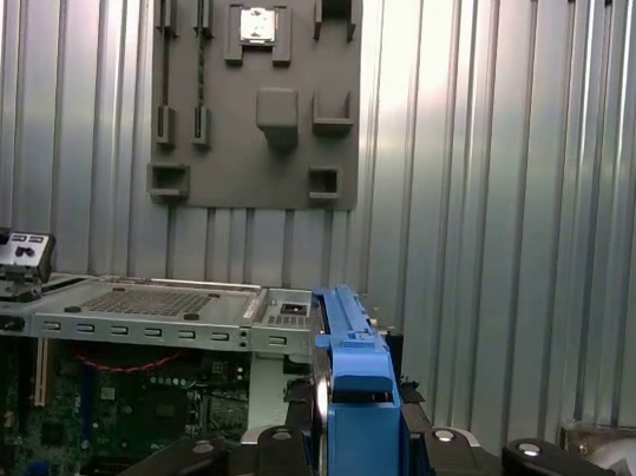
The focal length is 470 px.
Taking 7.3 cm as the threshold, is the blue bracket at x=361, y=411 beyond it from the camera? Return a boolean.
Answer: True
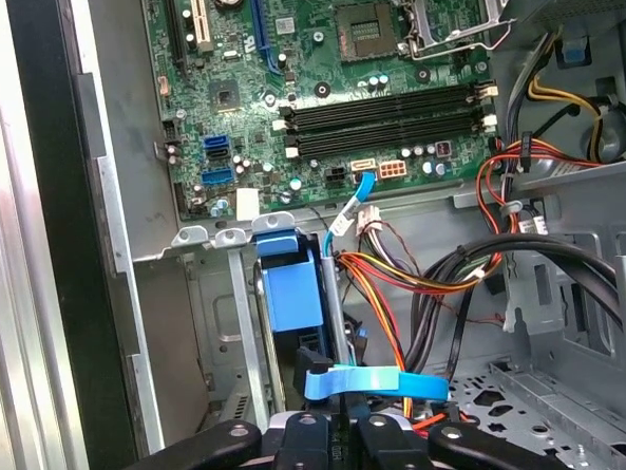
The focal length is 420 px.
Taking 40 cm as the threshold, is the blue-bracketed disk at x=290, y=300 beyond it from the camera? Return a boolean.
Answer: False
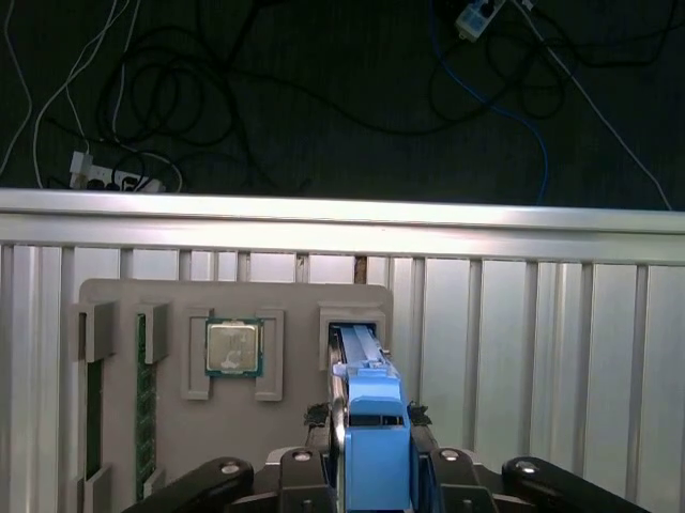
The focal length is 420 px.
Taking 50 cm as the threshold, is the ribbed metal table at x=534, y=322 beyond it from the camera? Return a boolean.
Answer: False
